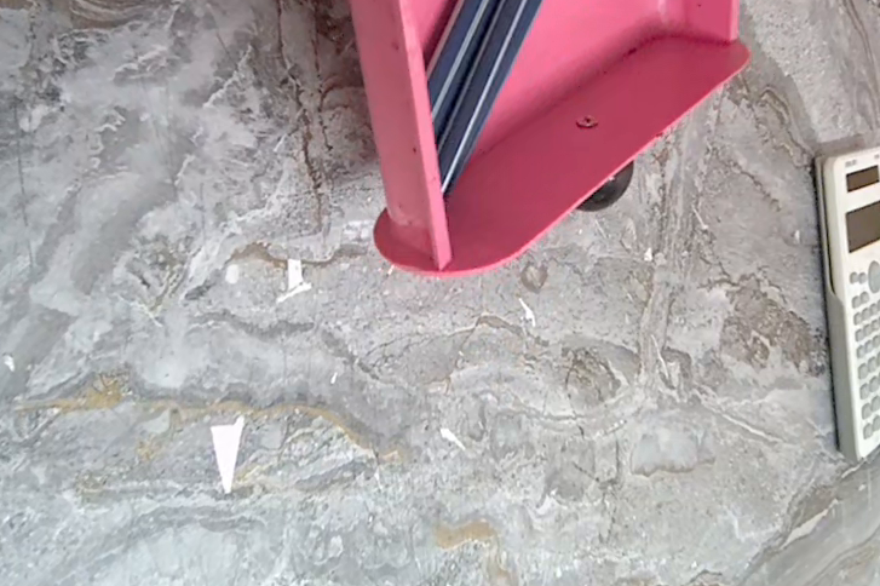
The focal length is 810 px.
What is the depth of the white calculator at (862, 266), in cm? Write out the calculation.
Physical size ≈ 17.1 cm
Opposite edges: (852, 151), (879, 445)
Apparent size = √((879 − 852)² + (445 − 151)²) = 295 px
Distance from the camera = focal length × physical size / apparent size = 810 × 17.1 / 295 = 47.0 cm
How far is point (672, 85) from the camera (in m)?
0.29
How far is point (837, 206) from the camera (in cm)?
46.9
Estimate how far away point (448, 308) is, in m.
0.28
